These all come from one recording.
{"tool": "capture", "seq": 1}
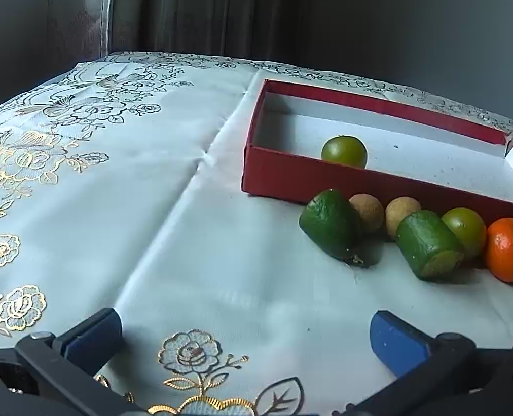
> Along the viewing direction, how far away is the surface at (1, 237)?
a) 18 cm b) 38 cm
a
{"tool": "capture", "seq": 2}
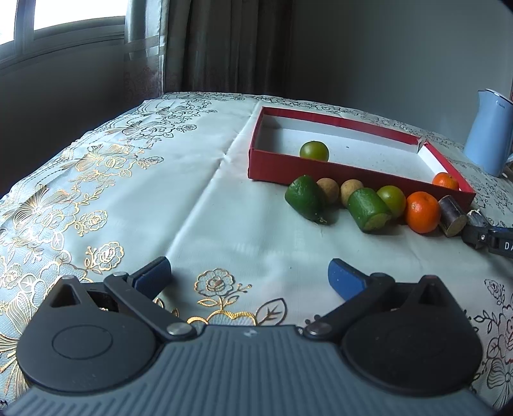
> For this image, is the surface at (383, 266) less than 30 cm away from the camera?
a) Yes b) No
a
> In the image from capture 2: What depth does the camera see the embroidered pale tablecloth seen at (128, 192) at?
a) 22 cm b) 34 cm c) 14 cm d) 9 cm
a
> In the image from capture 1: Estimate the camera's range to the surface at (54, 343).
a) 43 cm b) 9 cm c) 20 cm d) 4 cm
b
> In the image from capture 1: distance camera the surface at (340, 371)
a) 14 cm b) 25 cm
a
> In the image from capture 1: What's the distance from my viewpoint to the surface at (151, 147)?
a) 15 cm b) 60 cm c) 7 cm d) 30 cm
d
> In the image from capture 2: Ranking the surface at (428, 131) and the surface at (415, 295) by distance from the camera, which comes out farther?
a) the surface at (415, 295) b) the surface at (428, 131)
b
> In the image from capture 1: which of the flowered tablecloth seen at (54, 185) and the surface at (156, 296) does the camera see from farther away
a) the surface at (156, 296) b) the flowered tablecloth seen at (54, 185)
b
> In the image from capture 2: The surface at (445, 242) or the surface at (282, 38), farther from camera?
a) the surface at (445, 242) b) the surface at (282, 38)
b
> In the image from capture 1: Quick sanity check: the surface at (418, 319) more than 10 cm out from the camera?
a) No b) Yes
b
